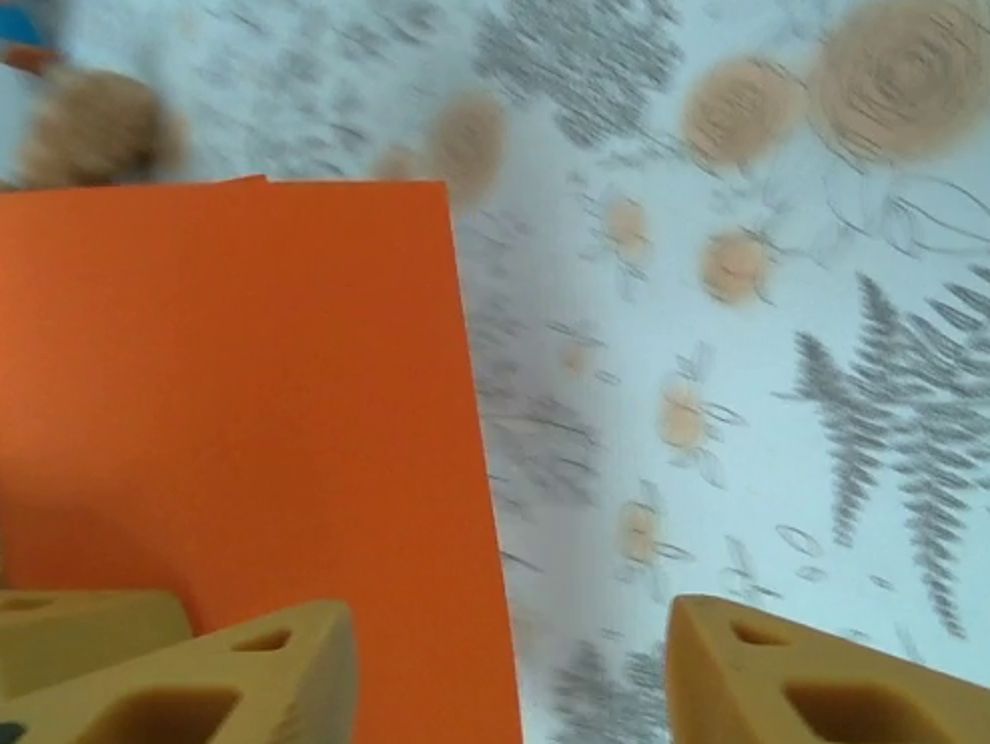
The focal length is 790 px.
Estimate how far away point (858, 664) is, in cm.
7.4
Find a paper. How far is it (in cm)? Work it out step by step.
Location: (225, 432)
Edges: (1, 551), (487, 481)
Apparent size = √((487 - 1)² + (551 - 481)²) = 491 px
Actual size ≈ 10.7 cm
Distance = focal length · actual size / apparent size = 790 · 10.7 / 491 = 17.2 cm
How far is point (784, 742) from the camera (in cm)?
6.2
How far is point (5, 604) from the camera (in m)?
0.16
